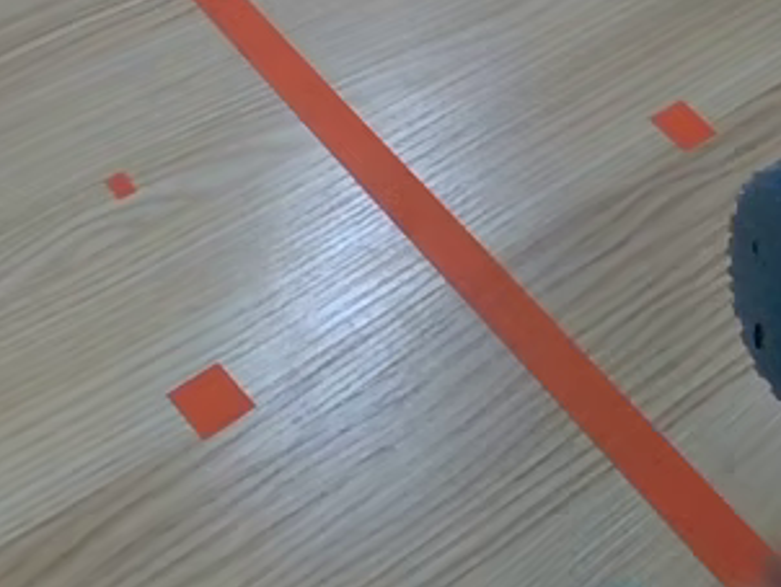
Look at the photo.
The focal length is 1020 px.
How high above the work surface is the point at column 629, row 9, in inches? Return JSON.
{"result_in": 0.0}

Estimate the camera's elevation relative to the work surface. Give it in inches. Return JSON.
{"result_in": 11.5}

